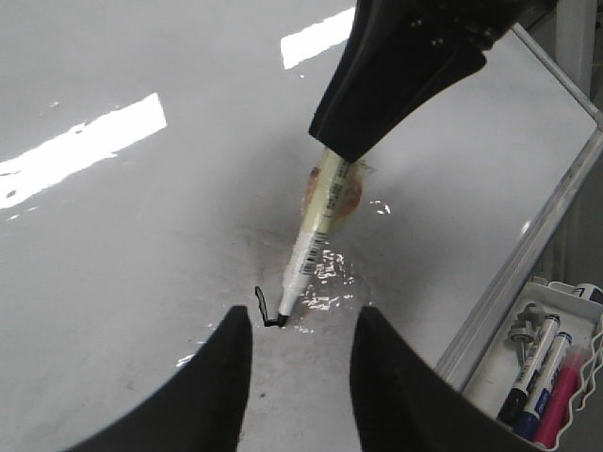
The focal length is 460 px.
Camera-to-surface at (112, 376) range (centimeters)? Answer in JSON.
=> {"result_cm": 19.1}
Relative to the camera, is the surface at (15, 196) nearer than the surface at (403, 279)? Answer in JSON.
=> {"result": true}
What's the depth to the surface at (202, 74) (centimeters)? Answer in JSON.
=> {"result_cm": 29.4}
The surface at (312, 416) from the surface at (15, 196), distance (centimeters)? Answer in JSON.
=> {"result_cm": 17.0}
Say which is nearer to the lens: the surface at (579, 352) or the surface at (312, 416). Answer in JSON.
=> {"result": "surface at (312, 416)"}
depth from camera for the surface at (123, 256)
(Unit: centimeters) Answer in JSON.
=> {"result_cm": 21.6}
